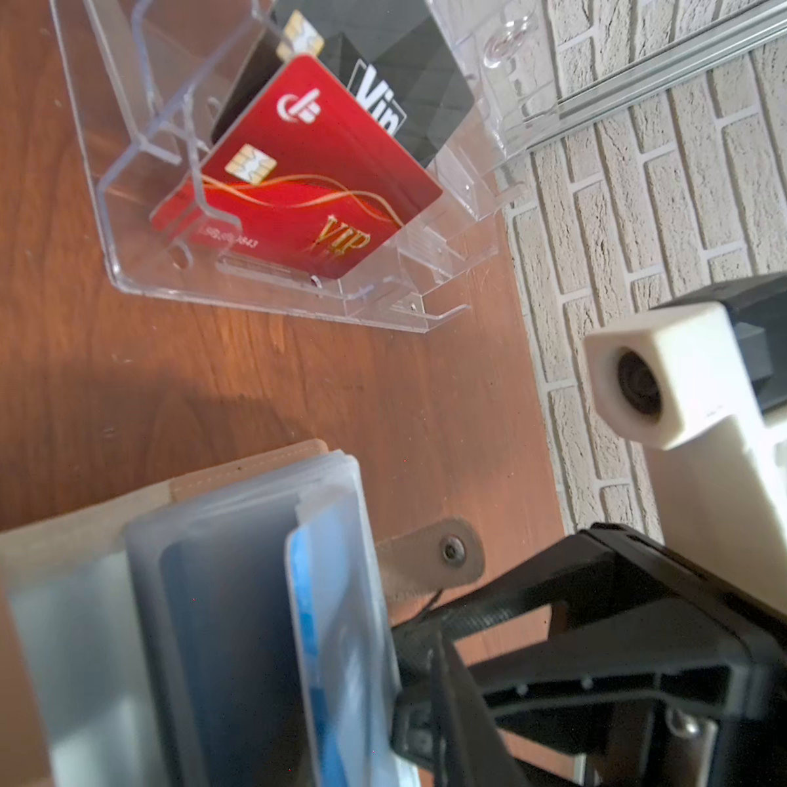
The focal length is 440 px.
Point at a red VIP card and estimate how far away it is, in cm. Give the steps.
Pixel: (322, 187)
Edges: (239, 253), (373, 119)
Span in pixels = √((373 - 239)² + (253 - 119)²) = 190 px
Real span ≈ 5.3 cm
Distance = focal length × real span / span in pixels = 440 × 5.3 / 190 = 12.3 cm
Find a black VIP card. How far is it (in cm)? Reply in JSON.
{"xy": [379, 42], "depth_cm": 10.6}
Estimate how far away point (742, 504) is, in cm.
11.4
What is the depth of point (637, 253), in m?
0.636
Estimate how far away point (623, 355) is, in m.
0.122
